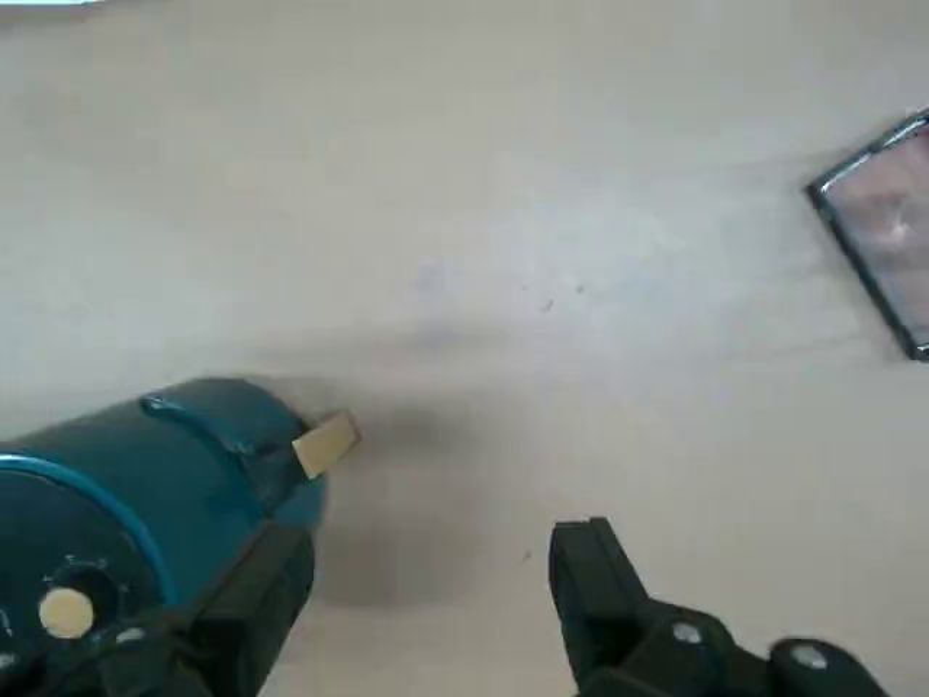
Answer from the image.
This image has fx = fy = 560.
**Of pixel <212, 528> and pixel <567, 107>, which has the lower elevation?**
Pixel <567, 107>

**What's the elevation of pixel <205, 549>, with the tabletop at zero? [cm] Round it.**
21 cm

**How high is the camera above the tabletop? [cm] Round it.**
57 cm

